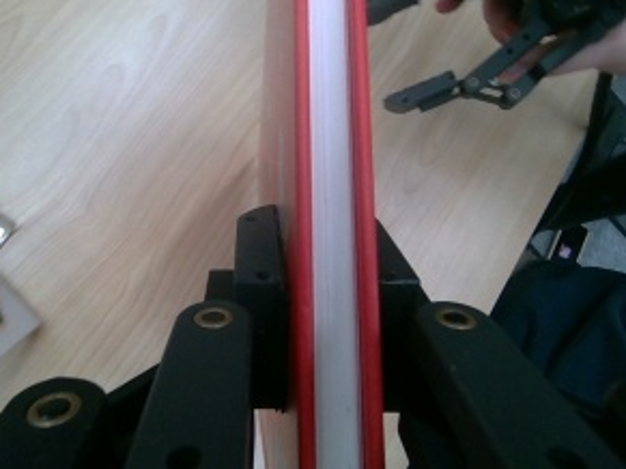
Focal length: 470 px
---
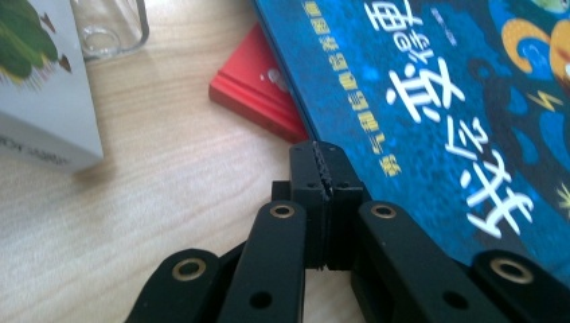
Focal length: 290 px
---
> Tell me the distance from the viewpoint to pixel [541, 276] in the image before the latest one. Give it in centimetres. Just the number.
50.8
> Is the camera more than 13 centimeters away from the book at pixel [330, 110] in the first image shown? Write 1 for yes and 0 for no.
0
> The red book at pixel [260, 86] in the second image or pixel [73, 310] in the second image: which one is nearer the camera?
pixel [73, 310] in the second image
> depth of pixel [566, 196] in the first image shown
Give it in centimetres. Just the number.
55.5
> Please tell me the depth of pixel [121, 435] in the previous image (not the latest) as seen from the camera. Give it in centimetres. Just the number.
6.5
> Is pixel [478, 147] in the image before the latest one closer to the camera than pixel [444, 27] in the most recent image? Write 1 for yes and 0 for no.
0
